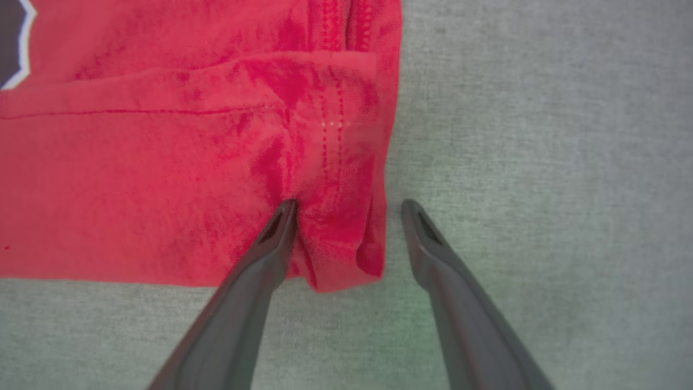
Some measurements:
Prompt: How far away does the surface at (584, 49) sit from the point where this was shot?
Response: It's 10 centimetres away.

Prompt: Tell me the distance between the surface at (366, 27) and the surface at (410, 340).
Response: 12 centimetres or so.

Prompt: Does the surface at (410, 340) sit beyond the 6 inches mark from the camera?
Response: No.

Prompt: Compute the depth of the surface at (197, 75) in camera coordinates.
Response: I'd say 9 centimetres.

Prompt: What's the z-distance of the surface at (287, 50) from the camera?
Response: Looks like 9 centimetres.

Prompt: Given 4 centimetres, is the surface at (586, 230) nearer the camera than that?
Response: No.

